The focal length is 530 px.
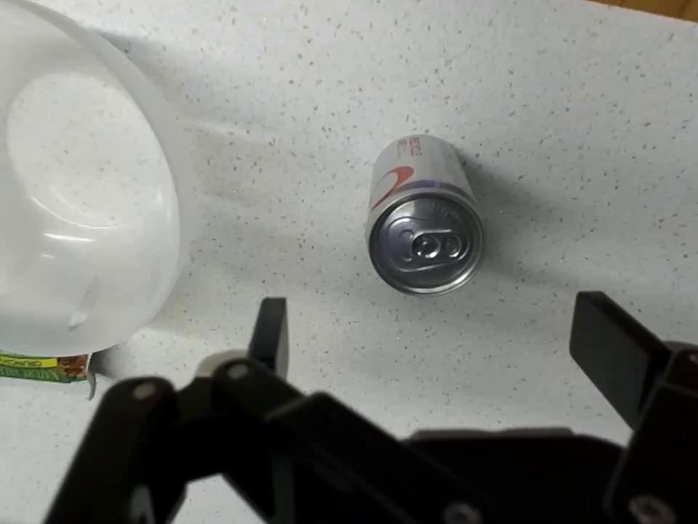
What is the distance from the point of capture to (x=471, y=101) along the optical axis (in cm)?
31.2

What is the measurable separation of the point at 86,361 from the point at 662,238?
410 millimetres

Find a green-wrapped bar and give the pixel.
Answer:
(20,365)

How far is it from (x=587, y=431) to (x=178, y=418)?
1.247 feet

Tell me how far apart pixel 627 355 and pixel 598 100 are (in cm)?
21.9

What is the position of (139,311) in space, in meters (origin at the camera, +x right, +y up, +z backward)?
(-0.124, -0.030, -0.313)

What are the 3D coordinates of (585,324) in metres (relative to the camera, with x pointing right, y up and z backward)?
(0.068, -0.018, -0.156)

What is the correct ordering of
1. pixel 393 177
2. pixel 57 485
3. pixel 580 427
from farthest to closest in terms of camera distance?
pixel 57 485
pixel 580 427
pixel 393 177

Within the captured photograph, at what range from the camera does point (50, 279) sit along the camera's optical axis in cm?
35.7

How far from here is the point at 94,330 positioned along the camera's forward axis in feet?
1.049

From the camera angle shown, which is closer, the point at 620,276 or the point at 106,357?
the point at 620,276

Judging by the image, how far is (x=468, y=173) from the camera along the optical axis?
330mm

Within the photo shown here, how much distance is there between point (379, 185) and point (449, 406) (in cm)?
21.4

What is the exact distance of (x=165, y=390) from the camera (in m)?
0.107

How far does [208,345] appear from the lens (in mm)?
403

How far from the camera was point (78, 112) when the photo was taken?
1.097 feet

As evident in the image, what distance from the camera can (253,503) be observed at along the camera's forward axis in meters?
0.109

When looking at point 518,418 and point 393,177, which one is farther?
point 518,418
